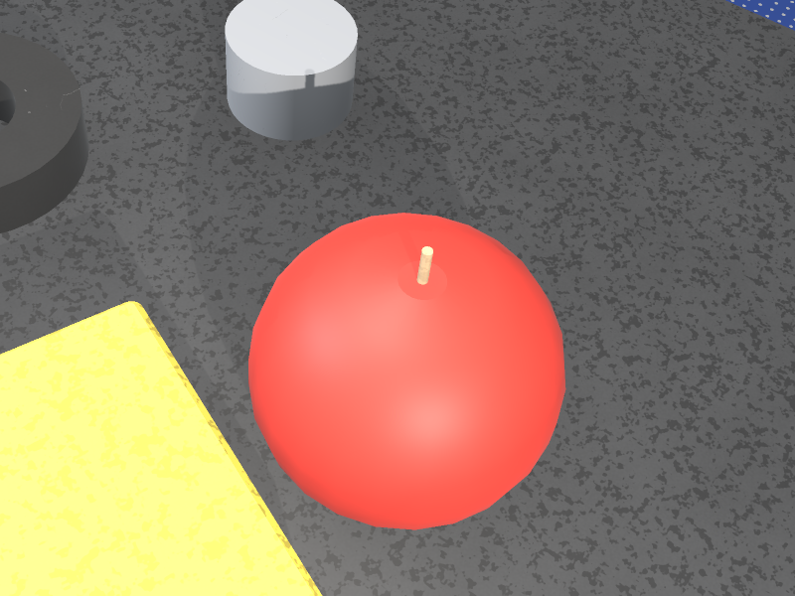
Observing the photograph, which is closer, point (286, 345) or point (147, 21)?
point (286, 345)

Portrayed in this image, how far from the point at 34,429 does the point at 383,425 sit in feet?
0.278

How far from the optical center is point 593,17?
0.433 metres

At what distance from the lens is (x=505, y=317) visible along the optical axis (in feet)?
0.853

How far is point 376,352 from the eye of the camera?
0.823 feet

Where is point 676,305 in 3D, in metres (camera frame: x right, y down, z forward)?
(0.084, 0.002, 0.353)

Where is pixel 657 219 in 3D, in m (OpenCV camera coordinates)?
(0.083, -0.025, 0.374)

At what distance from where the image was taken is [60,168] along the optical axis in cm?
34.7

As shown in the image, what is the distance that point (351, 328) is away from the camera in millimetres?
254

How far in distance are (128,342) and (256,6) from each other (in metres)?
0.138

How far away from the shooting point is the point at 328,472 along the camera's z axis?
0.260 metres

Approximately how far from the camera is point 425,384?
0.249 m

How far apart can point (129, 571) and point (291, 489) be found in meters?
0.060

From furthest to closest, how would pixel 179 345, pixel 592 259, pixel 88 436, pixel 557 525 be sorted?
1. pixel 592 259
2. pixel 179 345
3. pixel 557 525
4. pixel 88 436

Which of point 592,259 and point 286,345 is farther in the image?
point 592,259

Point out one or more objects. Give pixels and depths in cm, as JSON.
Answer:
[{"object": "cylinder", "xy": [290, 67], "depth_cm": 36.1}]

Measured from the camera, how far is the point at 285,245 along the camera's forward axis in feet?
1.160

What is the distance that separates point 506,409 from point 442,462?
0.018 meters
